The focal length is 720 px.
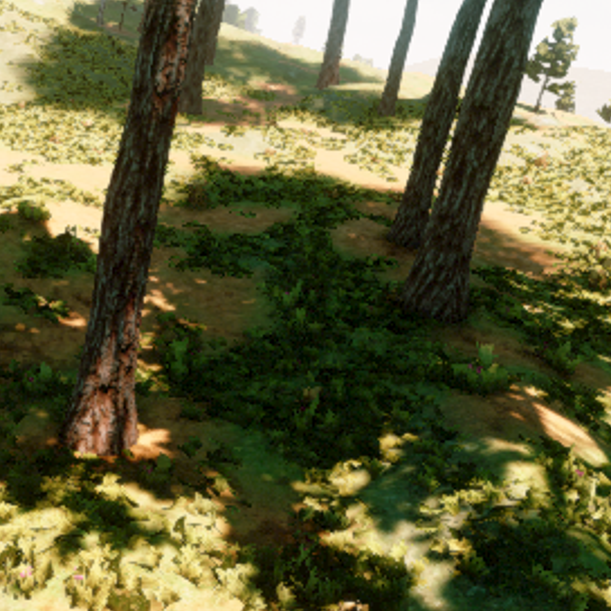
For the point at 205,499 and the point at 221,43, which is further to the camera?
the point at 221,43

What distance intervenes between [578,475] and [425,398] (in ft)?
6.92

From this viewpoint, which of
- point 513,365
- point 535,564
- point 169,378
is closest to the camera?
point 535,564

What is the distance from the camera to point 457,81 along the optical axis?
15.6 metres

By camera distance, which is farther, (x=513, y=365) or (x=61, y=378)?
(x=513, y=365)

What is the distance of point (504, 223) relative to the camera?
21.9m

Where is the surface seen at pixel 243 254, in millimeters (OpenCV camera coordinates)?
(-1451, -1181, 15956)

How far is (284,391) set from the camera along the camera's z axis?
1021 cm

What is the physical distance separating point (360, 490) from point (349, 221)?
1068 centimetres

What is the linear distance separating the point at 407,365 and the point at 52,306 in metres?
5.50

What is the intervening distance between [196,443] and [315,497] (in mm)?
1517

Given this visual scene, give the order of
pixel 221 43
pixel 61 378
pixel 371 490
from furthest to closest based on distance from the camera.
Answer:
pixel 221 43 > pixel 61 378 > pixel 371 490

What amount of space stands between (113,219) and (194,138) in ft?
58.2

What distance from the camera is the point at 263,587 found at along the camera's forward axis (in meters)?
6.60

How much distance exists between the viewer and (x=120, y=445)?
8175 mm

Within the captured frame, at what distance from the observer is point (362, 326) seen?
1204 centimetres

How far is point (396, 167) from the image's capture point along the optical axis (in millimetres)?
26001

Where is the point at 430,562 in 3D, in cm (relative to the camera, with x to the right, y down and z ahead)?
(103, 224, 711)

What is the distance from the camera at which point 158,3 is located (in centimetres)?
678

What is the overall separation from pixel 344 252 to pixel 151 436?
25.6ft

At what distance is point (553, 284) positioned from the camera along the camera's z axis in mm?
17457

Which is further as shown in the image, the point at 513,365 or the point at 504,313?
the point at 504,313

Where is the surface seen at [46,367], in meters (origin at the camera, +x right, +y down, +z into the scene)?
(-3.41, 0.79, 9.09)
